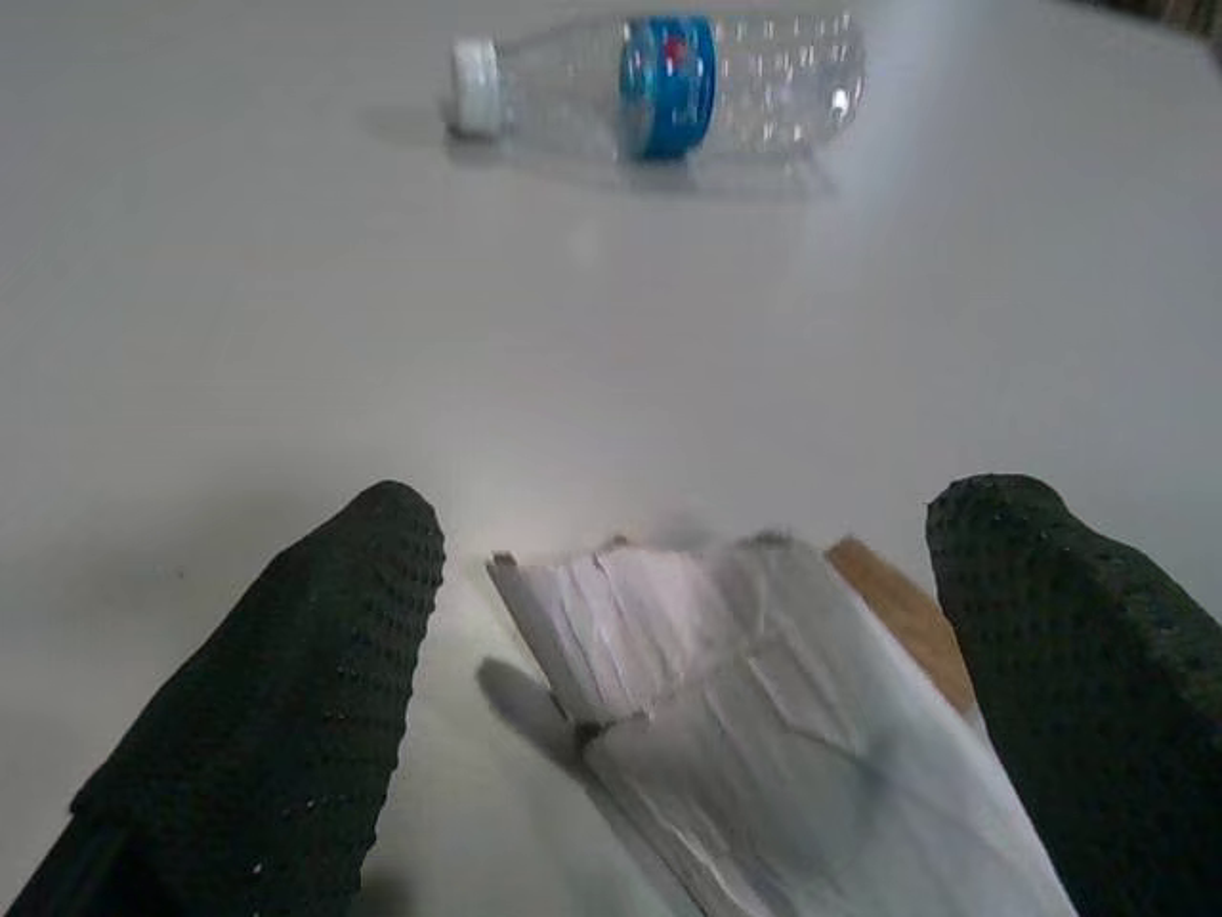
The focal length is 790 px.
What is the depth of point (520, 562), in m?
0.166
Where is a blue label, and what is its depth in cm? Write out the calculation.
Pixel: (669, 65)
Edges: (621, 87), (715, 87)
Apparent span = 715 - 621 = 94 px
Actual span ≈ 3.2 cm
Depth = focal length * actual span / apparent span = 790 * 3.2 / 94 = 26.9 cm
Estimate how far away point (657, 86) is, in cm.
26.8
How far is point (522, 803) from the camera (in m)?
0.133
